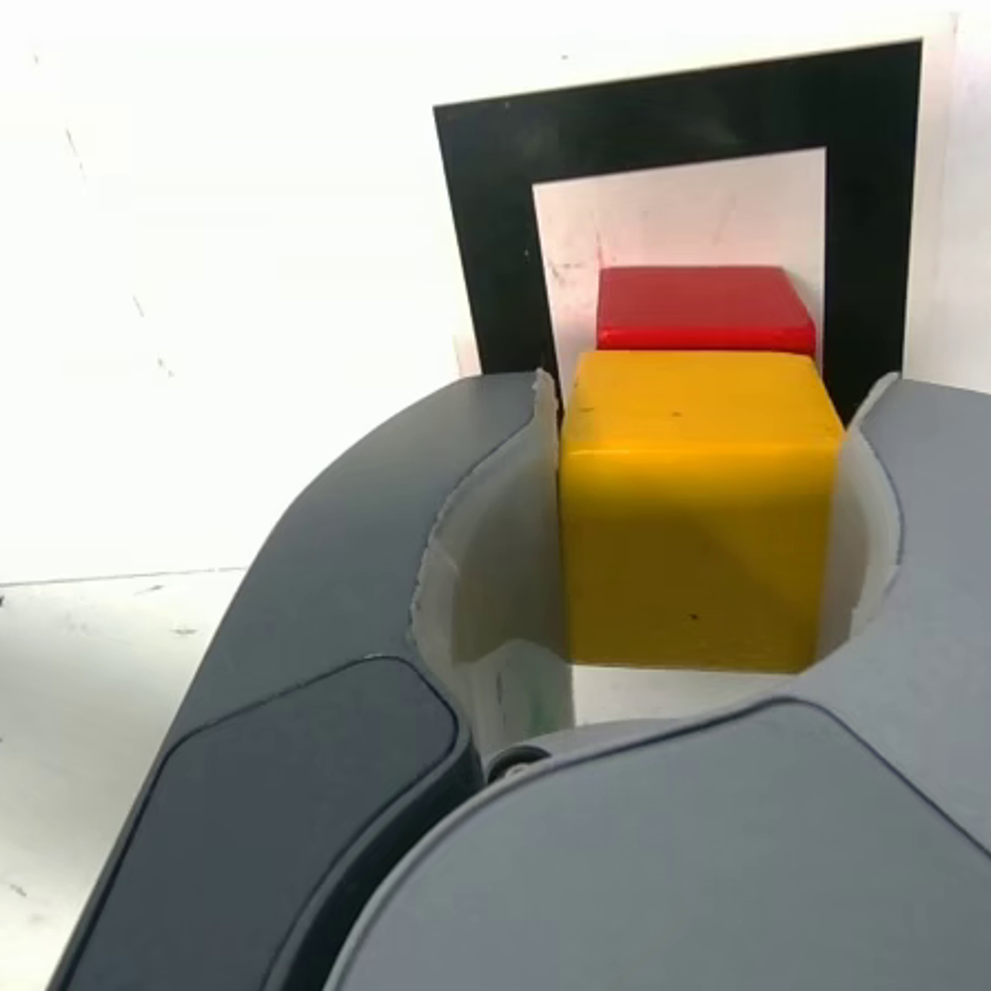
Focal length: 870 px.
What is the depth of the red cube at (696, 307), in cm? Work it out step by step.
Real size ≈ 3.9 cm
Edges: (599, 305), (808, 311)
Size in the image = √((808 - 599)² + (311 - 305)²) = 209 px
Distance from the camera = focal length · real size / size in the image = 870 · 3.9 / 209 = 16.2 cm
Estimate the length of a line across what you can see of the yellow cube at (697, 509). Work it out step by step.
Real size ≈ 5.0 cm
Edges: (691, 665), (705, 353)
Size in the image = √((705 - 691)² + (665 - 353)²) = 312 px
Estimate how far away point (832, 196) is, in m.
0.182
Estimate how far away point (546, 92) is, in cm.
17.5
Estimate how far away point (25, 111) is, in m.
0.182
